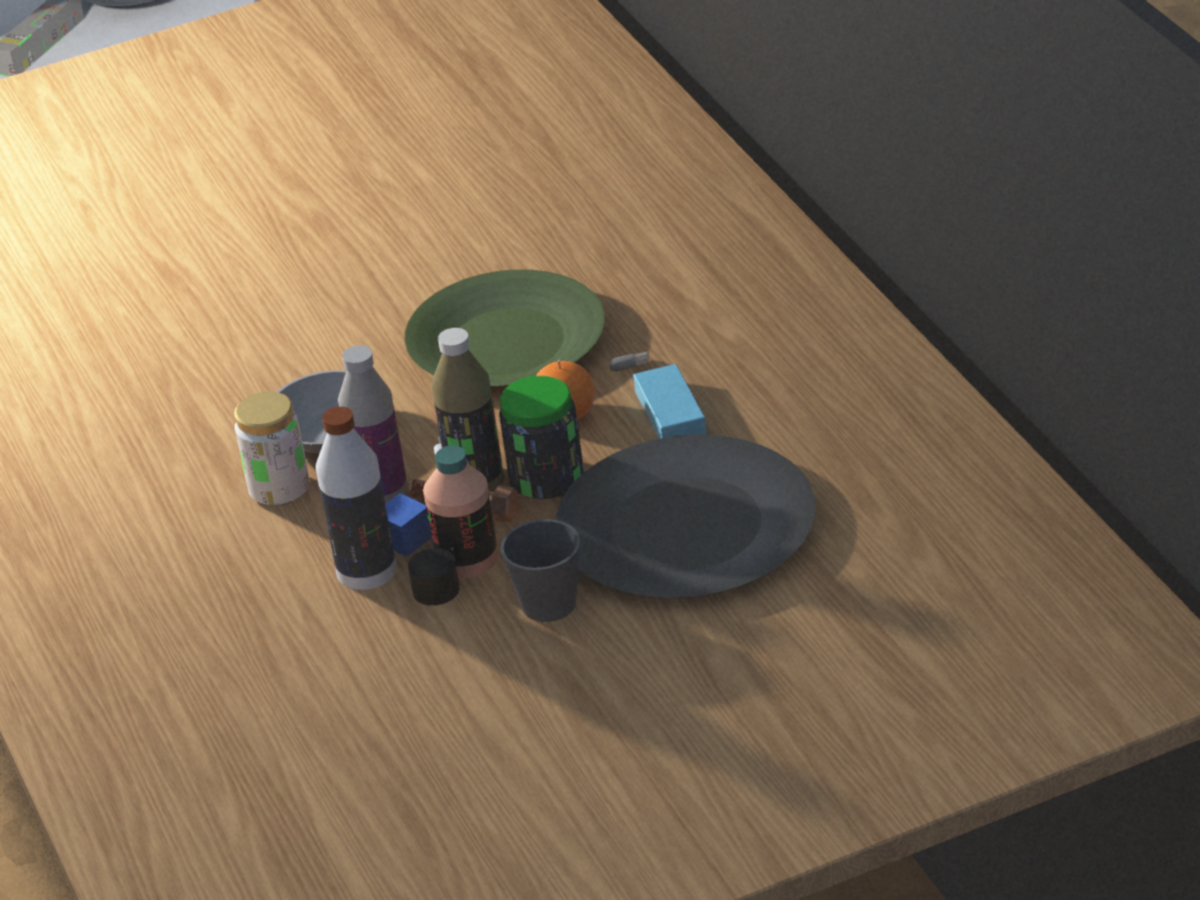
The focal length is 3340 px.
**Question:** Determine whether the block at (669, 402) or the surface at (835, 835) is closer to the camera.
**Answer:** surface at (835, 835)

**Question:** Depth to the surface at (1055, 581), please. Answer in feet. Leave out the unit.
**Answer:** 10.6

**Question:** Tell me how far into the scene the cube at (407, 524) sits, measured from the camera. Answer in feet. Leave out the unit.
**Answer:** 11.0

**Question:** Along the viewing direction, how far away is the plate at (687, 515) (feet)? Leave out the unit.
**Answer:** 11.1

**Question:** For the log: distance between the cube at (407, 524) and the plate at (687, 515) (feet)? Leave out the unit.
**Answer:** 0.9

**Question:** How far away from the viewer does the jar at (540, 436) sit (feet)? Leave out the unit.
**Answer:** 11.0

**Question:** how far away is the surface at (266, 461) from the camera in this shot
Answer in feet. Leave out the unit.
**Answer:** 11.2

